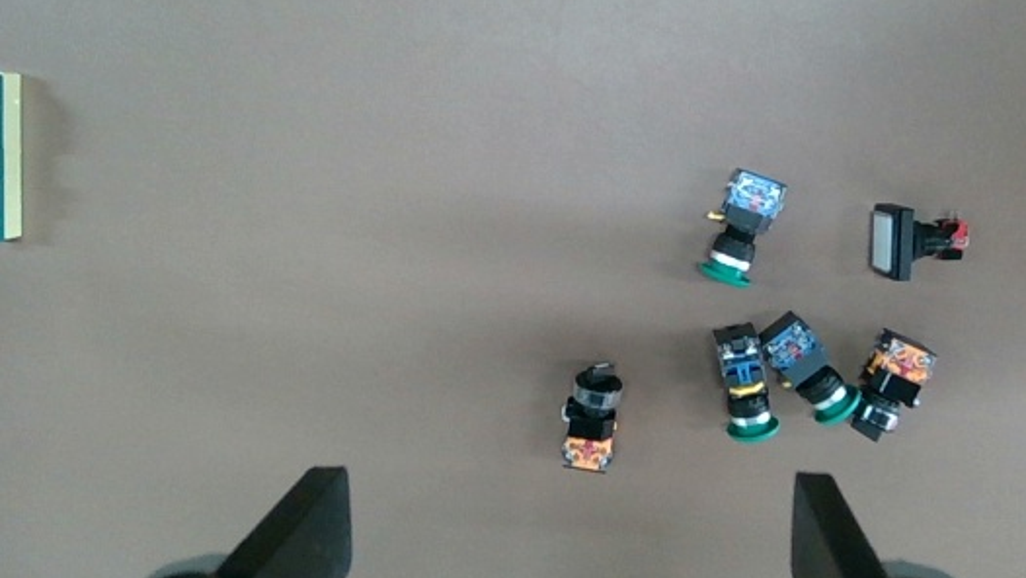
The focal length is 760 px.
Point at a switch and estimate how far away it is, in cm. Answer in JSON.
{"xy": [10, 157], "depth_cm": 53.1}
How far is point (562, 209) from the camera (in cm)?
54.3
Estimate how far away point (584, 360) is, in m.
0.560
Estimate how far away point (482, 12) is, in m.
0.523
